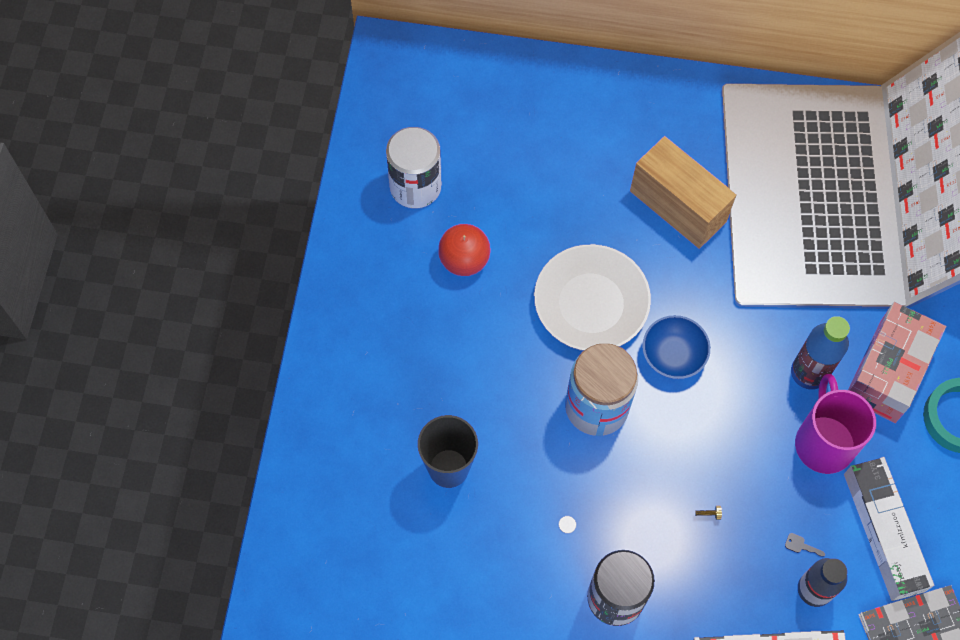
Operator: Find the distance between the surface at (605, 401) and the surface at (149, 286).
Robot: From the surface at (605, 401) to the surface at (149, 286) it is 1.23 m.
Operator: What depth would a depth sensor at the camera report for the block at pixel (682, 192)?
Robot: The camera is separated from the block at pixel (682, 192) by 1.97 m.
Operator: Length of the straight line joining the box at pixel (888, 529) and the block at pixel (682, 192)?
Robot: In the real scene, the box at pixel (888, 529) and the block at pixel (682, 192) are separated by 0.52 m, point to point.
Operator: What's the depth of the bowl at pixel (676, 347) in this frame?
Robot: Relative to the camera, the bowl at pixel (676, 347) sits at a depth of 1.97 m.
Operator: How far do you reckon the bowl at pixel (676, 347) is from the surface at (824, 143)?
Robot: The surface at (824, 143) lies at a distance from the bowl at pixel (676, 347) of about 0.39 m.
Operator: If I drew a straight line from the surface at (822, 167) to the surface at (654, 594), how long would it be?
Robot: The distance separating the surface at (822, 167) and the surface at (654, 594) is roughly 0.67 m.
